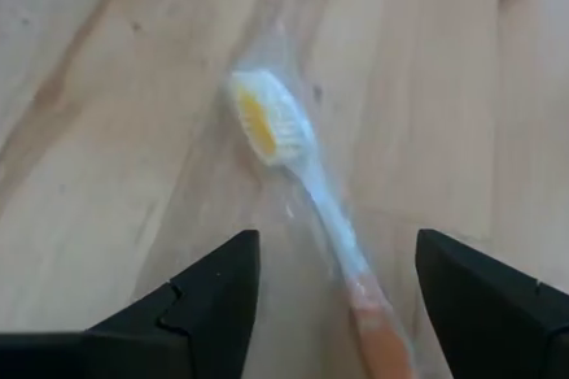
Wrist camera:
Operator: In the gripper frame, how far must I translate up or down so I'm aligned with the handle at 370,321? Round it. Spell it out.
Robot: Down: two centimetres
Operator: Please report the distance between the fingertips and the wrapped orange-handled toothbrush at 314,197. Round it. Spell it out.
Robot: Two centimetres
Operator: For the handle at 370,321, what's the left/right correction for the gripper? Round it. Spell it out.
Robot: Right: one centimetre
